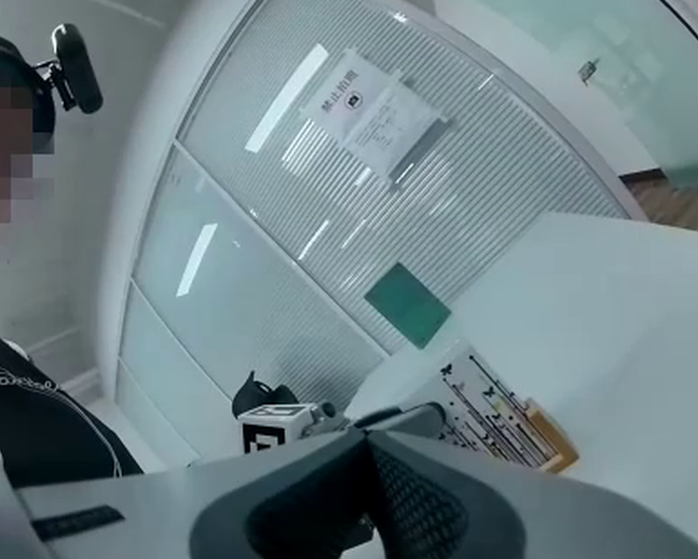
Would you say the spot at (165, 278) is behind the spot at (372, 215), depth-wise, from the camera's view? -> yes
The spot at (488, 451) and the spot at (376, 340): distance? -> ~990mm
What depth does the camera see the spot at (133, 178) at? -> ~1604mm
Depth check: is the spot at (376, 340) in front of the spot at (144, 412) from the camera's point of view? -> yes
So how far away from us is the spot at (626, 249) in this picture? -> ~292mm
Straight-line distance, the spot at (372, 215) to the spot at (144, 412)? -> ~3131mm
How far does the spot at (488, 451) lie from the point of view of this shot? -> ~196mm
